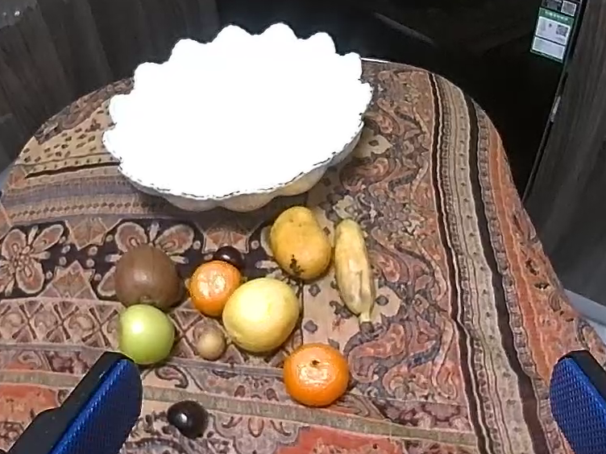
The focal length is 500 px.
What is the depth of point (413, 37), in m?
0.66
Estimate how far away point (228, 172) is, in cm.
50.3
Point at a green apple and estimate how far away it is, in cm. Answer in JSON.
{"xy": [147, 336], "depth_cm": 34.9}
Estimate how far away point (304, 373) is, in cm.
33.2
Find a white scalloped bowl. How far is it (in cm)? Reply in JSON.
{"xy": [290, 100], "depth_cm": 56.9}
